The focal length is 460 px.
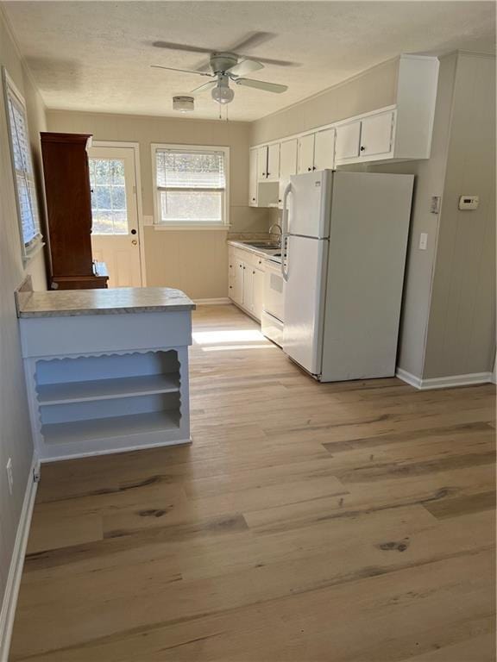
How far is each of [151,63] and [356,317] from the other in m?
2.55

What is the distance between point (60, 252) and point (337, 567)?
323 centimetres

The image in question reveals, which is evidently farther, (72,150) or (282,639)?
(72,150)

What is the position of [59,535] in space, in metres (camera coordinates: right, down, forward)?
(-0.84, 0.91, 2.06)

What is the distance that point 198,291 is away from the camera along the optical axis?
6.67 metres

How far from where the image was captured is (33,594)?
1742mm

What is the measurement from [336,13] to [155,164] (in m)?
3.92

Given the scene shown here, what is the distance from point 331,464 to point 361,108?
2884mm

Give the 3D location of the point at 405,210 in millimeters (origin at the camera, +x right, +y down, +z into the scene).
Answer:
(1242, -949, 3639)

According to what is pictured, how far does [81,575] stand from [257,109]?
198 inches

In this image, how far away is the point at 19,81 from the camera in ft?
10.6

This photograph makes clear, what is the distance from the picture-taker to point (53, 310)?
2396 millimetres

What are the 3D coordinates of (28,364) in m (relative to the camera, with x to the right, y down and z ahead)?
(-1.16, 0.18, 2.45)

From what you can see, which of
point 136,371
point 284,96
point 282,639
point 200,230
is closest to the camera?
point 282,639

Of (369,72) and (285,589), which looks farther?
(369,72)

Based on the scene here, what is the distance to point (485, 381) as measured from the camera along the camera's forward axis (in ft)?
12.9

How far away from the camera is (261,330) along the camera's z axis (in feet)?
17.7

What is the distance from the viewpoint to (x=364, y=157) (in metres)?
3.76

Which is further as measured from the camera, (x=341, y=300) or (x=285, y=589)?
(x=341, y=300)

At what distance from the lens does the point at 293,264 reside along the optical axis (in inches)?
160

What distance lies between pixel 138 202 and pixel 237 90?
7.24 ft

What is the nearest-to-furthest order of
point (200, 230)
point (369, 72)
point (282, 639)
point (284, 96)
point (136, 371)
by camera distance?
point (282, 639)
point (136, 371)
point (369, 72)
point (284, 96)
point (200, 230)

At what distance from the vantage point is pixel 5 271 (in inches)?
82.0
